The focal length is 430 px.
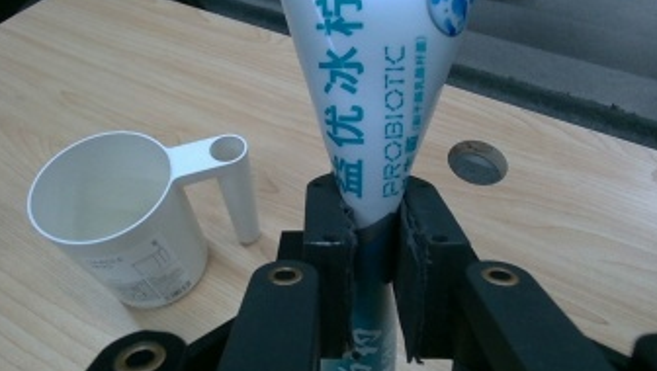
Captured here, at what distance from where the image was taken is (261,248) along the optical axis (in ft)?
1.019

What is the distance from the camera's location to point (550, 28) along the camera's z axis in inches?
58.63

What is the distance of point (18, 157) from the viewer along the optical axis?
14.40 inches

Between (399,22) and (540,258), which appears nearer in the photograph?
(399,22)

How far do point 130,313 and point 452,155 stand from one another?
0.280 meters

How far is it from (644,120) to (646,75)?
21.6 cm

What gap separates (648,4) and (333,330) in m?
2.049

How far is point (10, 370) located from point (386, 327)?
280 mm

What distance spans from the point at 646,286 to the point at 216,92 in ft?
1.268

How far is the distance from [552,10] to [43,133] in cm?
170.9

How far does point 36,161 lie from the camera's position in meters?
0.363

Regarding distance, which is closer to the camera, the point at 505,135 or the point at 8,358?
the point at 8,358

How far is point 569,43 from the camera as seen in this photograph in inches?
56.62

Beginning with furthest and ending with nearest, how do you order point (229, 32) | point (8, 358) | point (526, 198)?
point (229, 32) → point (526, 198) → point (8, 358)

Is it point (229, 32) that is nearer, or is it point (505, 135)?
point (505, 135)

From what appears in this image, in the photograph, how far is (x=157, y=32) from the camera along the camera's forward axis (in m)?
0.477

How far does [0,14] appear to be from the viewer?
51.36 inches

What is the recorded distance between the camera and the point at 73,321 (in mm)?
283

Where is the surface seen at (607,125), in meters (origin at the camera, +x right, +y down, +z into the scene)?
(0.805, -0.173, 1.215)

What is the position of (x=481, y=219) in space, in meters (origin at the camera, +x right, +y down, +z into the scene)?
(0.118, 0.026, 0.325)

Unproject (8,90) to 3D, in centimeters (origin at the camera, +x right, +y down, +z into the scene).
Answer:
(-31.7, -9.4, 41.8)

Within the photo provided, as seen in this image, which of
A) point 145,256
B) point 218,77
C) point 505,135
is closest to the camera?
point 145,256

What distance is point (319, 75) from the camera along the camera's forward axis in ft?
0.241
